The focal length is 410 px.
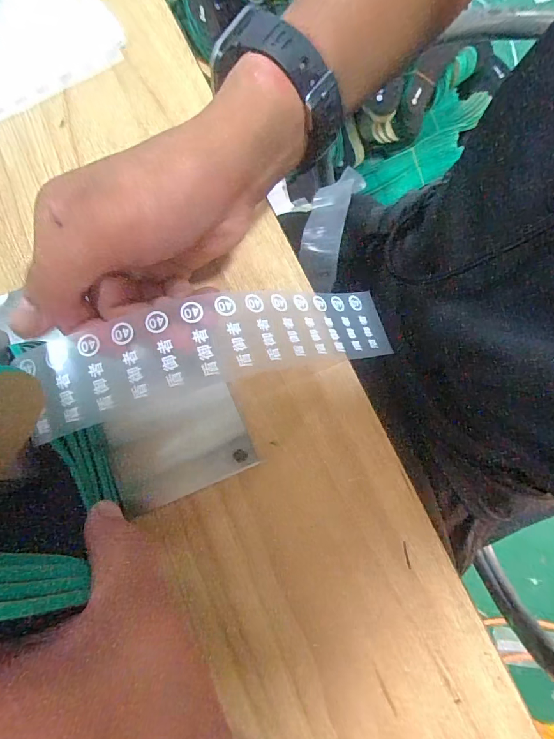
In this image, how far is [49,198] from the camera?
0.173m

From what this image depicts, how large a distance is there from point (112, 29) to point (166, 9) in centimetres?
4.1

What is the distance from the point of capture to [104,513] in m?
0.194

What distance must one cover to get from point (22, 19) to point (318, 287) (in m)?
0.299

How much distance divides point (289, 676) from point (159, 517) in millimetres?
99

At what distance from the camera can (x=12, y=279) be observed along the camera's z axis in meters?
0.244

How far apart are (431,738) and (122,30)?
438 millimetres

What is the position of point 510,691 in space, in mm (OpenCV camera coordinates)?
(111, 153, 197)

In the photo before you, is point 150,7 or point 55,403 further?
point 150,7

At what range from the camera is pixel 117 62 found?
27.2 cm

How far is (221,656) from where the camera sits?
0.197 meters

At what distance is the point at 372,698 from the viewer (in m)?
0.196

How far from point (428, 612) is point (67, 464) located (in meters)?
0.189

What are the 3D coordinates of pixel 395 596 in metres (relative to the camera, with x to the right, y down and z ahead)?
(0.059, 0.113, 0.207)

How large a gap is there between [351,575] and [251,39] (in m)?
0.260

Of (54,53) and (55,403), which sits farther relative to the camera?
(54,53)

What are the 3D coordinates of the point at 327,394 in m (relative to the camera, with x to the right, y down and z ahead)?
(0.028, 0.014, 0.229)

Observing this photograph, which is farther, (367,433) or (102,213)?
(367,433)

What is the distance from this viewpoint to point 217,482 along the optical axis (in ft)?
0.707

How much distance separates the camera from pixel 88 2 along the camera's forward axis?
0.908 ft

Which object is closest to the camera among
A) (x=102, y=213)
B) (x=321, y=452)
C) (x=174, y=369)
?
(x=102, y=213)

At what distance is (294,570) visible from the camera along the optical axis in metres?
0.213

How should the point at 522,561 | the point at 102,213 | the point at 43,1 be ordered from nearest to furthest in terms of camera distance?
the point at 102,213 < the point at 43,1 < the point at 522,561
